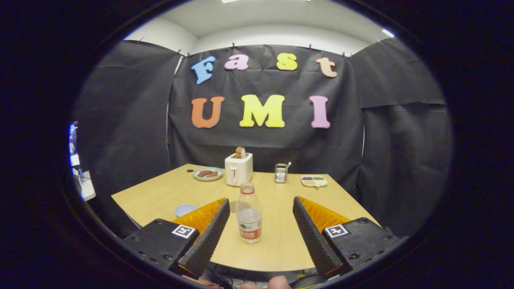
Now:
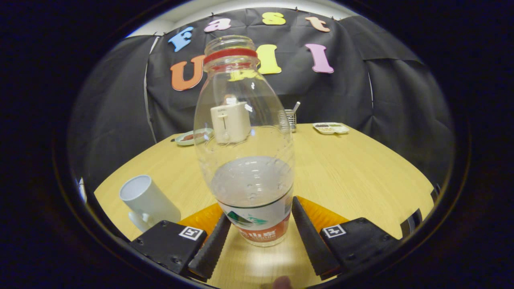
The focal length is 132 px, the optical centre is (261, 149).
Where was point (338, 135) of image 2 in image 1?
[317, 188]
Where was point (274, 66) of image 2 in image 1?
[279, 120]
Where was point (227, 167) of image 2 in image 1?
[243, 216]
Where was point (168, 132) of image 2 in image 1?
[183, 160]
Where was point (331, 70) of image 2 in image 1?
[328, 125]
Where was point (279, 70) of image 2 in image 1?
[283, 124]
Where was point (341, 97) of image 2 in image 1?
[332, 150]
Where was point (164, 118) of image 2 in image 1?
[181, 147]
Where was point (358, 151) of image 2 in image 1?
[325, 203]
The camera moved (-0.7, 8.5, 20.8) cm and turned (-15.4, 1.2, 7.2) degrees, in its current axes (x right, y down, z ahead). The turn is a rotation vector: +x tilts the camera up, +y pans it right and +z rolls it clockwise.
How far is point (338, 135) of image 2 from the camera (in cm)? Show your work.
Match in image 1: (317, 188)
Lens distortion: too large to triangulate
Depth: about 46.0 cm
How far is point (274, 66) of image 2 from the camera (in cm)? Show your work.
Match in image 1: (279, 120)
Lens distortion: too large to triangulate
Depth: about 67.4 cm
